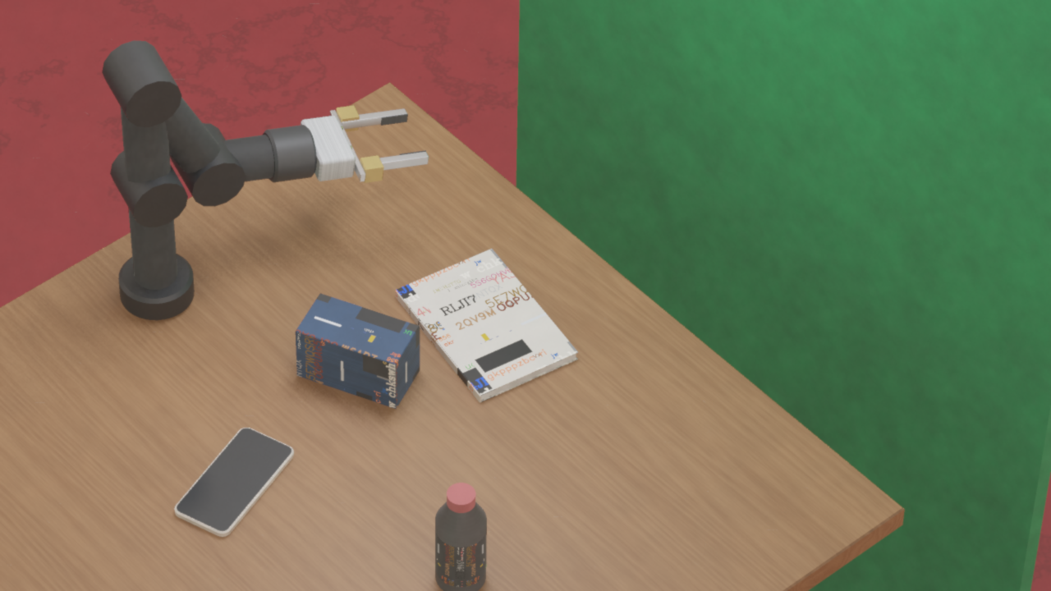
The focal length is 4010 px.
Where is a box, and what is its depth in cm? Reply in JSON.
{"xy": [357, 350], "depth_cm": 434.4}
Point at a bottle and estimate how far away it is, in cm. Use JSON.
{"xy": [461, 541], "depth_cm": 414.2}
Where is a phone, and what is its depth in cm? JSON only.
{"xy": [234, 482], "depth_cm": 429.9}
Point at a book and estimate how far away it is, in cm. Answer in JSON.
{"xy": [486, 325], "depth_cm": 445.6}
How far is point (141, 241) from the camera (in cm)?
440.1
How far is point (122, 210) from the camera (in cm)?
559.0
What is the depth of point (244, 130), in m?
5.703
